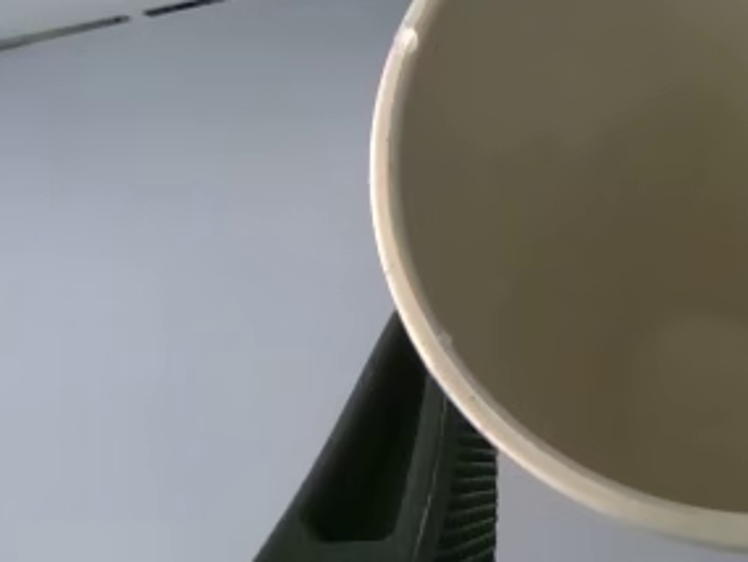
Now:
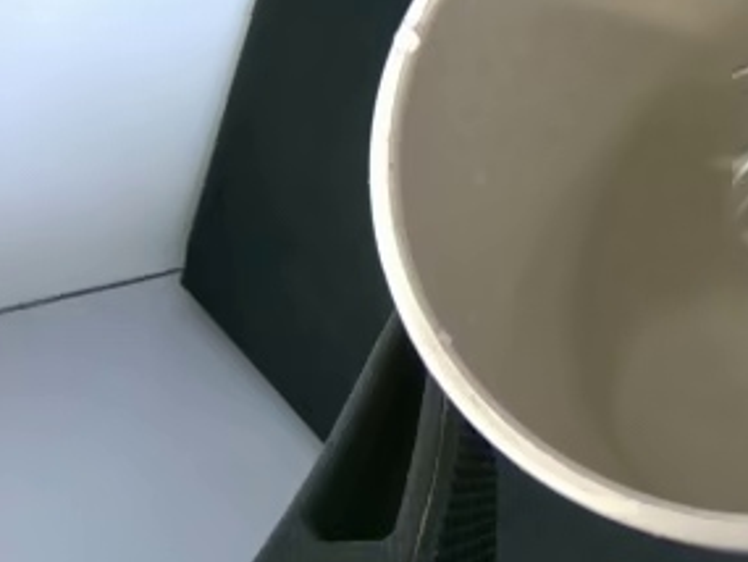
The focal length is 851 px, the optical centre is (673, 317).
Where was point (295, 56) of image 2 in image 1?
out of view
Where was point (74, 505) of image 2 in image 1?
[348, 219]
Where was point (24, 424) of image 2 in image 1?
[291, 121]
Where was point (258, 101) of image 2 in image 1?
out of view
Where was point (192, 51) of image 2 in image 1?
out of view
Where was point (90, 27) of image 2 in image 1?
out of view
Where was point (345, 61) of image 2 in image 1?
out of view
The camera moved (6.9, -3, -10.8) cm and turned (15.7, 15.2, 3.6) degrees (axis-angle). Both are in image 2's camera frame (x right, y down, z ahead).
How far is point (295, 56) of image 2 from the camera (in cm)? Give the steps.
Match in image 1: out of view, so can't triangulate
Estimated depth ≈ 41.2 cm
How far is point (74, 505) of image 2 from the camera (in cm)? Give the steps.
Match in image 1: (348, 219)
Lens distortion: too large to triangulate
Estimated depth ≈ 40.8 cm
